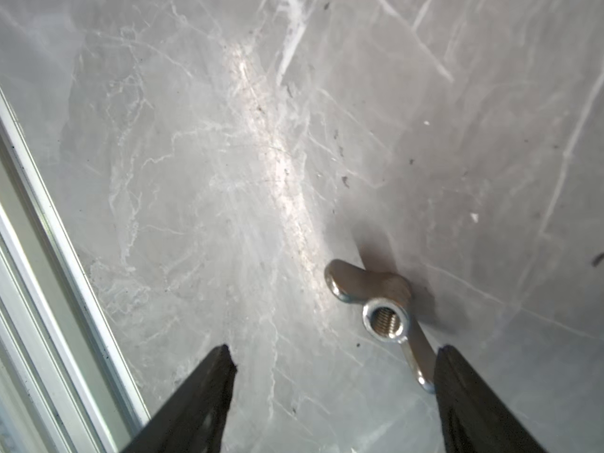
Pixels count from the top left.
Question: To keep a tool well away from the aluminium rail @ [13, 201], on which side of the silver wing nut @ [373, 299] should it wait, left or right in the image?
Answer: right

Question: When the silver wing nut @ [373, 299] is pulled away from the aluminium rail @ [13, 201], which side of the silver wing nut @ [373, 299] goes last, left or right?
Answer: left

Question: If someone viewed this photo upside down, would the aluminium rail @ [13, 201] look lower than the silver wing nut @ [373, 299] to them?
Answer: yes

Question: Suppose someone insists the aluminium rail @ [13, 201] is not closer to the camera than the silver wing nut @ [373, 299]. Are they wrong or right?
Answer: right

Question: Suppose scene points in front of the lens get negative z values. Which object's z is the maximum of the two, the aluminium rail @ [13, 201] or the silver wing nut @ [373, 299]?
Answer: the silver wing nut

